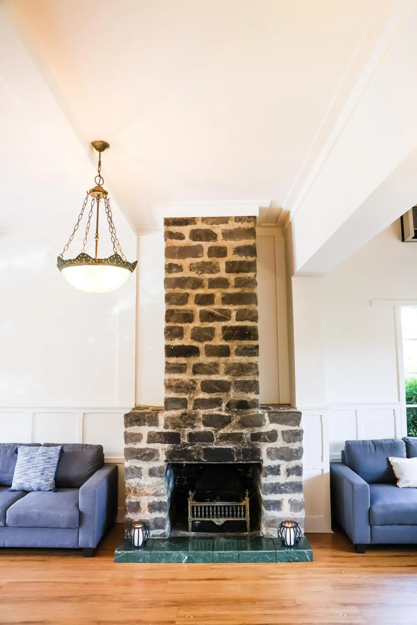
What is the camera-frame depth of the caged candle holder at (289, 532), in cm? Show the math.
Opposite edges: (289, 520), (289, 547)
True size across the view ~ 21.9 cm
Size in the image = 547 - 520 = 27 px
Focal length ~ 430 px
Depth = focal length * true size / size in the image = 430 * 21.9 / 27 = 348.8 cm
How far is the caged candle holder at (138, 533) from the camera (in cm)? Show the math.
Opposite edges: (138, 521), (138, 548)
True size across the view ~ 22.7 cm
Size in the image = 548 - 521 = 27 px
Depth = focal length * true size / size in the image = 430 * 22.7 / 27 = 361.5 cm
